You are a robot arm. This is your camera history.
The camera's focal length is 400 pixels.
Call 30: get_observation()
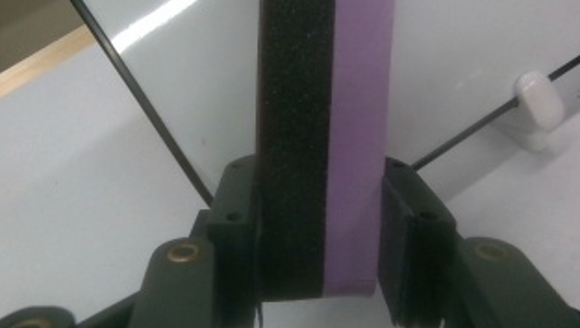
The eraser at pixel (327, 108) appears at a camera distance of 0.085 m.
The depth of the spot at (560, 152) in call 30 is 0.167 m.
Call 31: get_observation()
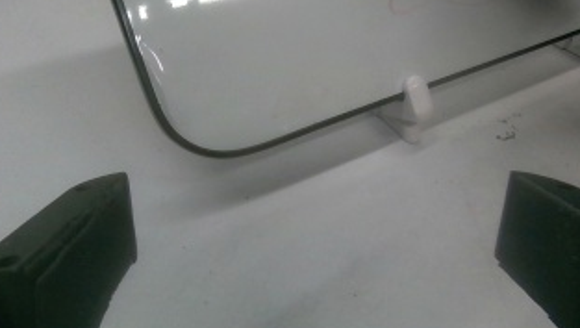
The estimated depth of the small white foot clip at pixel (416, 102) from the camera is 0.202 m.
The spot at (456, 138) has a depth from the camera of 0.225 m.
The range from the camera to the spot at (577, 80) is 0.269 m.
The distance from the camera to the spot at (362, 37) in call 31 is 0.193 m.
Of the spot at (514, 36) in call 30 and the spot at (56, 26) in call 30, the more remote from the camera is the spot at (56, 26) in call 30.
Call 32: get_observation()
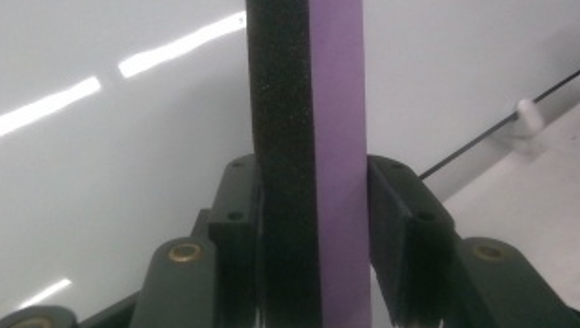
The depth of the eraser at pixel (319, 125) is 0.085 m.
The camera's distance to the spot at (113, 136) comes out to 0.163 m.
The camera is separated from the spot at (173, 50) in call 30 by 0.132 m.
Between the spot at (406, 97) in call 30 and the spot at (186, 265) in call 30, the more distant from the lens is the spot at (406, 97) in call 30.
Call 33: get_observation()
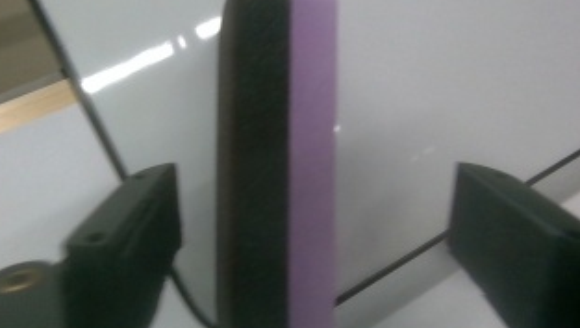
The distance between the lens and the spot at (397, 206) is 0.168 m.
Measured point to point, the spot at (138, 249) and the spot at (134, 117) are 0.080 m apart.
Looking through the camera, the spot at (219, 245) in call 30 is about 0.073 m away.
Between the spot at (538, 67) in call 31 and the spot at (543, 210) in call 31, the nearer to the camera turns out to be the spot at (543, 210) in call 31.
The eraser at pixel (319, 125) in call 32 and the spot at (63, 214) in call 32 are 0.120 m apart.
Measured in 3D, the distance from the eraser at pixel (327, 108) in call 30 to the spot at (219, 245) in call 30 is 0.036 m.
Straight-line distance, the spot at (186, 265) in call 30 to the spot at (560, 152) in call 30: 0.164 m.
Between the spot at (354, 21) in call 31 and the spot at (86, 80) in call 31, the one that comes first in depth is the spot at (354, 21) in call 31.
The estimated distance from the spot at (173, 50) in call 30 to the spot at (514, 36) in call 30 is 0.124 m.
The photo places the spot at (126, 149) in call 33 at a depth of 0.139 m.
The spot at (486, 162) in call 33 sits 0.180 m from the camera.
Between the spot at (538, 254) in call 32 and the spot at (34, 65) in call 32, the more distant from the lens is the spot at (538, 254) in call 32.
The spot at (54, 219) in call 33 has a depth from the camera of 0.248 m.
